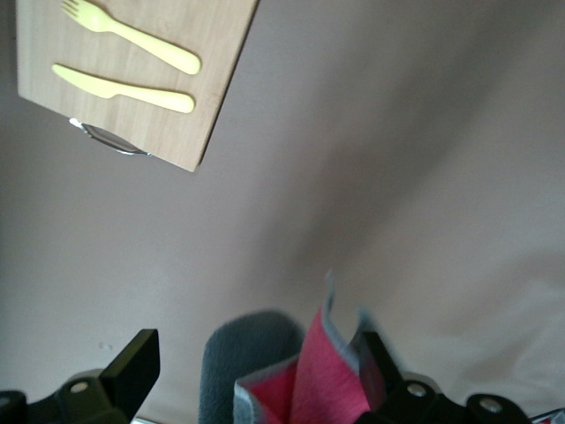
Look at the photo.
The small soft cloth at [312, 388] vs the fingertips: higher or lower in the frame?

Lower.

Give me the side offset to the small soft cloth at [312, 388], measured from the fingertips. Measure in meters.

Right: 0.024 m.

